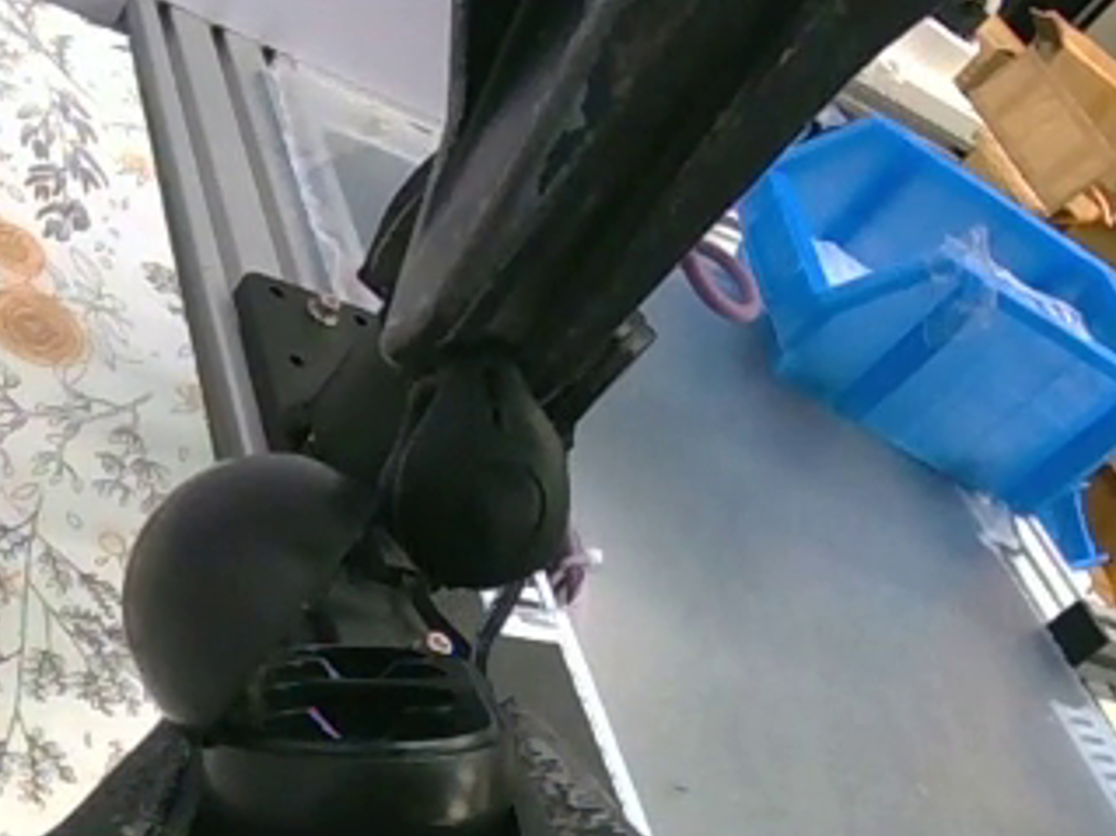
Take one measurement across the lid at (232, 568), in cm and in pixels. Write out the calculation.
True size ≈ 2.3 cm
Opposite edges: (151, 693), (304, 459)
Size in pixels = √((304 - 151)² + (693 - 459)²) = 280 px
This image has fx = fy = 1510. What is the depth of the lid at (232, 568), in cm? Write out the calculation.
Distance from the camera = focal length · true size / size in pixels = 1510 · 2.3 / 280 = 12.4 cm
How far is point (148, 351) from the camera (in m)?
0.544
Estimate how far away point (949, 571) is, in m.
0.799
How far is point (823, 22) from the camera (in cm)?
12.5
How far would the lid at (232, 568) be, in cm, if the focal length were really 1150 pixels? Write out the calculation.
Distance from the camera = focal length · true size / size in pixels = 1150 · 2.3 / 280 = 9.4 cm
